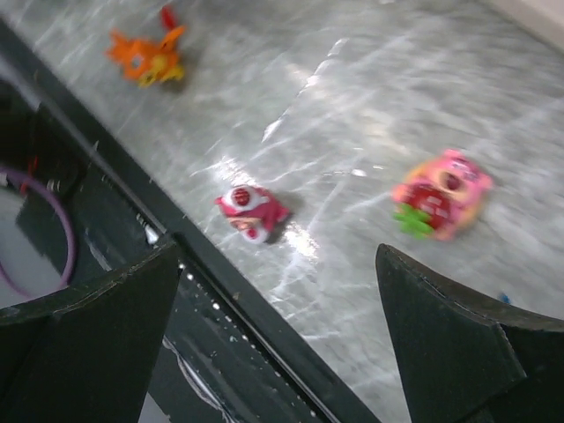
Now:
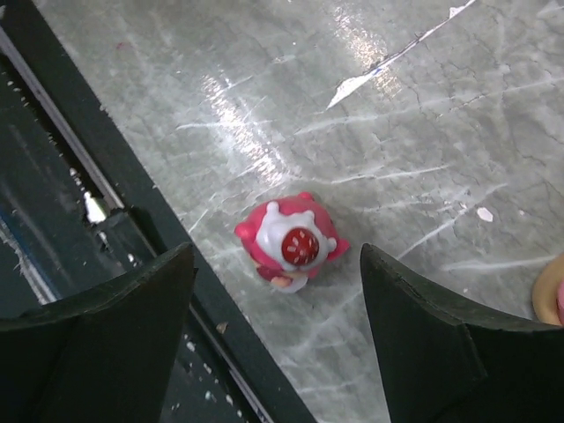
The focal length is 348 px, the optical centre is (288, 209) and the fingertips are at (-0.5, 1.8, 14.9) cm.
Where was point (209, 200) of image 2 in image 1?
[212, 210]
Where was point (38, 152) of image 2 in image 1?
[119, 211]
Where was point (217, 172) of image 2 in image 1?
[214, 193]
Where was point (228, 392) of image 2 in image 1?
[244, 333]
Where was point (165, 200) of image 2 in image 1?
[188, 219]
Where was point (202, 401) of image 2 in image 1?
[228, 344]
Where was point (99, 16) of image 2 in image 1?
[144, 132]
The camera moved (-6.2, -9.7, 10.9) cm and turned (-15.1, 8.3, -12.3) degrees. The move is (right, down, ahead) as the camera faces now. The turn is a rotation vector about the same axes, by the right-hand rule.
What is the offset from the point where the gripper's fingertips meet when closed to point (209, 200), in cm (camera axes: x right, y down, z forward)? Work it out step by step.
Same point in image 1: (212, 210)
Lens distortion: small
Corrected for the turn = (212, 210) rotated by (15.1, -8.3, 12.3) degrees = (165, 91)
Disparity in y = 91 - 200 = -109 px
Pixels from centre = 91 - 209 = -118 px
Depth = (focal length * move down - pixels from centre * move ahead) / disparity = (348 * (-9.7) - (-118) * 10.9) / (-109) = (-3375.6 - (-1286.2)) / (-109) = -2089.4 / (-109) = 19.2 cm
Right of the camera = (x - centre x) * depth / focal length = (209 - 288) * 19.2 / 348 = -4.4 cm
Down from the camera = (y - centre y) * depth / focal length = (200 - 209) * 19.2 / 348 = -0.5 cm
From the fingertips = (right, down, depth) - fingertips = (-4.4, -0.5, 19.2) - (-0.5, 1.8, 14.9) = (-3.9, -2.3, 4.3) cm
Is that point where the fingertips would close? no
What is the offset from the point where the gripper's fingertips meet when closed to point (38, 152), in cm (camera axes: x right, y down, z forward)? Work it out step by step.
Same point in image 1: (119, 211)
Lens distortion: small
Corrected for the turn = (119, 211) rotated by (15.1, -8.3, 12.3) degrees = (55, 66)
Disparity in y = 66 - 152 = -86 px
Pixels from centre = 66 - 209 = -143 px
Depth = (focal length * move down - pixels from centre * move ahead) / disparity = (348 * (-9.7) - (-143) * 10.9) / (-86) = (-3375.6 - (-1558.7)) / (-86) = -1816.9 / (-86) = 21.1 cm
Right of the camera ≈ -15.4 cm
Down from the camera ≈ -3.6 cm
From the fingertips = (right, down, depth) - fingertips = (-15.4, -3.6, 21.1) - (-0.5, 1.8, 14.9) = (-14.9, -5.4, 6.2) cm
Is that point where the fingertips would close? no
